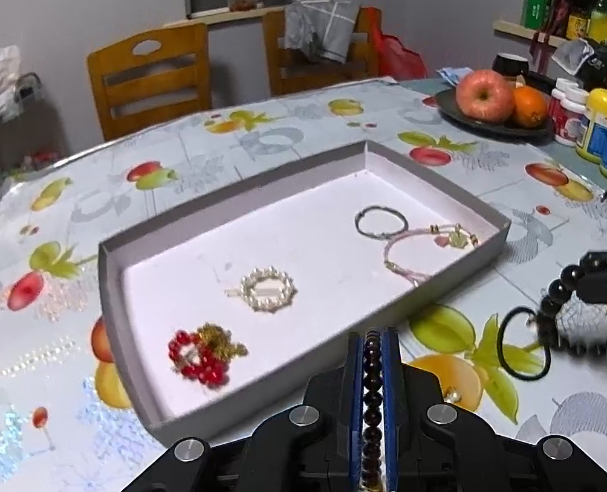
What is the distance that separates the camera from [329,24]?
3.659 feet

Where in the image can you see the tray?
(314, 365)

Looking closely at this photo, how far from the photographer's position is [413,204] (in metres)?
0.350

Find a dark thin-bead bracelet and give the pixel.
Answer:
(372, 396)

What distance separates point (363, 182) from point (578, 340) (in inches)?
10.37

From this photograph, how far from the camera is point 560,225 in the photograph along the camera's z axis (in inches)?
12.31

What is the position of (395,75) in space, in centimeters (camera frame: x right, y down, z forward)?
(31.2, -62.5, 122.7)

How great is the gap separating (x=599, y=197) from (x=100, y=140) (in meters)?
1.470

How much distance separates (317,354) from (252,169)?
29.5cm

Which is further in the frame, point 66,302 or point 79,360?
point 66,302

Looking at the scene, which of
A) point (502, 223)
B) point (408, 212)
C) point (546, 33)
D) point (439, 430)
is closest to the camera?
point (439, 430)

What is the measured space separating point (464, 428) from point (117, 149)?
2.034 ft

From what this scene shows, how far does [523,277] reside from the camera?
0.264 metres

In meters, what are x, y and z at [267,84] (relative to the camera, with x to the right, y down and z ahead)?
(-0.157, -0.615, 1.337)

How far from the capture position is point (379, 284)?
0.274 metres

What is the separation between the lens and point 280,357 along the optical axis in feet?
0.763

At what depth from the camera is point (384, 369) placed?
3.81 inches

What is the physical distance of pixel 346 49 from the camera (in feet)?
3.774

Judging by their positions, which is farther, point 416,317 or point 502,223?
point 502,223
